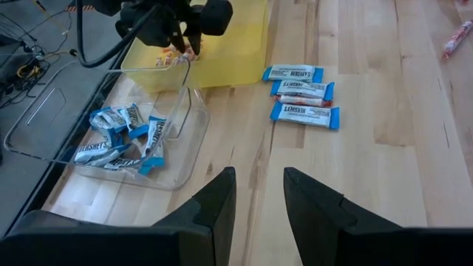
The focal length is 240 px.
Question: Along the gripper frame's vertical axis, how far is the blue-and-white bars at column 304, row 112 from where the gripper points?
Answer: down 1.2 inches

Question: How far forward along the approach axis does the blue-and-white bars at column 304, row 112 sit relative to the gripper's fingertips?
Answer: ~9.3 inches

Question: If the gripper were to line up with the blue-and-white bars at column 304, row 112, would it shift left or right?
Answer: right

